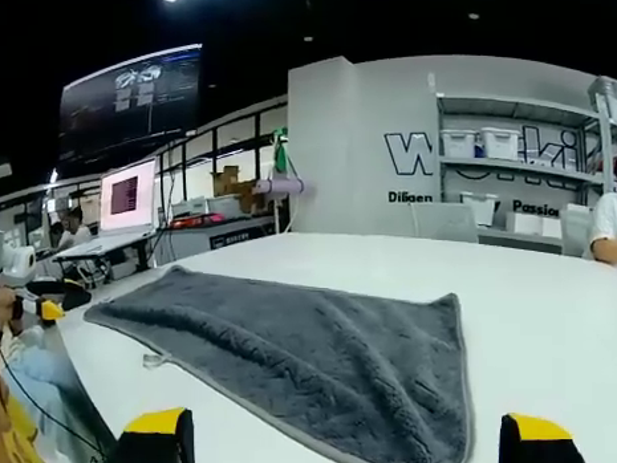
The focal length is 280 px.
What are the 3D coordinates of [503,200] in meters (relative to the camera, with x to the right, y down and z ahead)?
(1.786, -0.364, 2.155)

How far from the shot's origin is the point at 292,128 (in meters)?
2.98

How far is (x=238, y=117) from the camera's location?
4098 millimetres

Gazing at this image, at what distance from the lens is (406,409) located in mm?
178

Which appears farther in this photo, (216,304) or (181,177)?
(181,177)

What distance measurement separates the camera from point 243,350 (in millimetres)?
291

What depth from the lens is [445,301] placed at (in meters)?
0.38

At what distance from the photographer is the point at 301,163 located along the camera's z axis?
2984mm

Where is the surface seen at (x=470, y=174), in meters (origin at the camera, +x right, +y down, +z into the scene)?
(1.487, -0.599, 2.297)

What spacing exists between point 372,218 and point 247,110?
2599 millimetres

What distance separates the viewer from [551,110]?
58.64 inches

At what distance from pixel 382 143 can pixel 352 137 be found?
315 mm

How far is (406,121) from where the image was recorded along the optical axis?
2554mm

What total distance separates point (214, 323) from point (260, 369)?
0.12m

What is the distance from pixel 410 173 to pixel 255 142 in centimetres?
237.7

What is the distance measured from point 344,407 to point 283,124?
12.876ft

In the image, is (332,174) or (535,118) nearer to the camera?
(535,118)

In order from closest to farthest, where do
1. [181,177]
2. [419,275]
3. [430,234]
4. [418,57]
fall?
[419,275] → [430,234] → [418,57] → [181,177]

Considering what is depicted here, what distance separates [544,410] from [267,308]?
389 millimetres

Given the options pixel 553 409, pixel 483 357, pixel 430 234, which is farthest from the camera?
pixel 430 234

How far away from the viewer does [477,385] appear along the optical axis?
8.23 inches

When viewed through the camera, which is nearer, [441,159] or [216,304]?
[216,304]

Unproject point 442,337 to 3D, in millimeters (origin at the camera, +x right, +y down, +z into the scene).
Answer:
(164, 128, 299)
